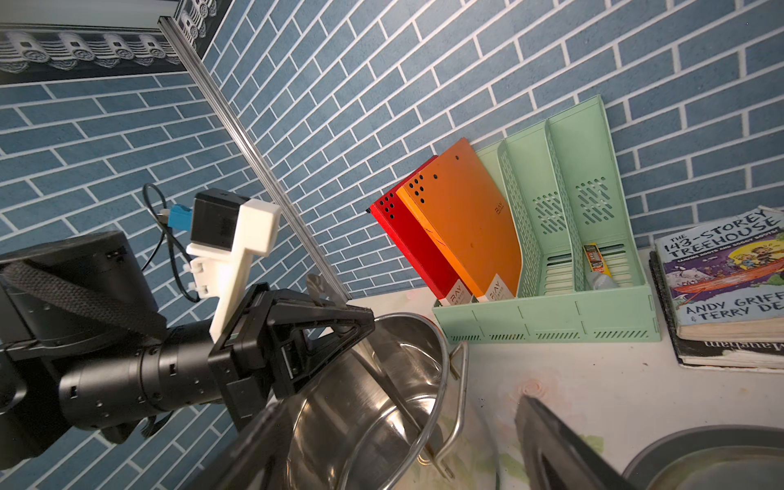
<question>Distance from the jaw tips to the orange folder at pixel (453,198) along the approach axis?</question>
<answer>Something like 0.405m.</answer>
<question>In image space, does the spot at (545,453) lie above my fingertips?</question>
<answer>No.</answer>
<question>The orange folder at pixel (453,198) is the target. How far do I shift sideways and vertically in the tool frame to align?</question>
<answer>It's 0.096m to the right and 0.044m down in the gripper's frame.</answer>
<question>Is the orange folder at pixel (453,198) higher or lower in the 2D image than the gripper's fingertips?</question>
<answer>The orange folder at pixel (453,198) is higher in the 2D image.</answer>
